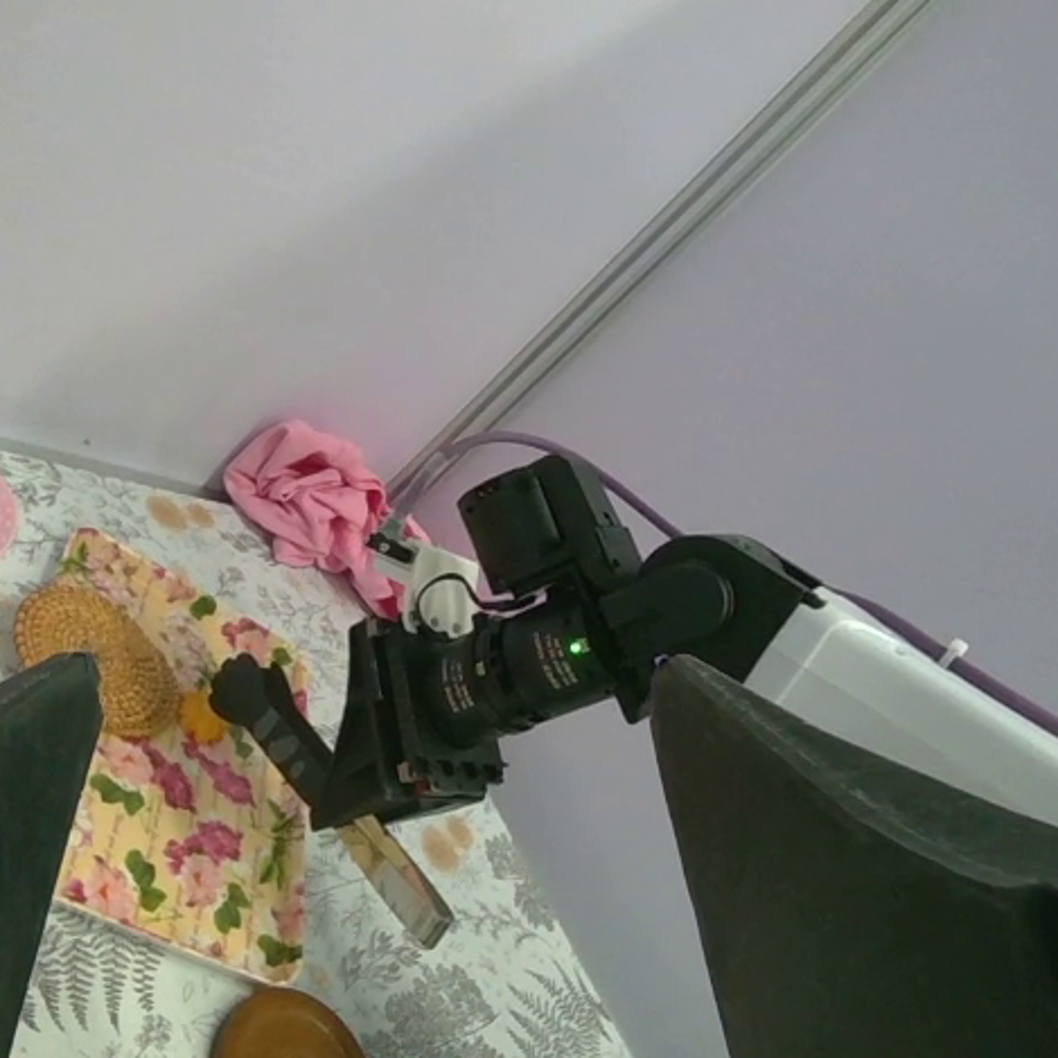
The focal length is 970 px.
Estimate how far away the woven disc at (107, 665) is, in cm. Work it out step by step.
Actual size ≈ 12.3 cm
Opposite edges: (25, 598), (172, 718)
Apparent size = √((172 − 25)² + (718 − 598)²) = 190 px
Depth = focal length × actual size / apparent size = 970 × 12.3 / 190 = 62.8 cm
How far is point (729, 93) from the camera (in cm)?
81.9
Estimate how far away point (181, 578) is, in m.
0.757
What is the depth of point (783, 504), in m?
0.819
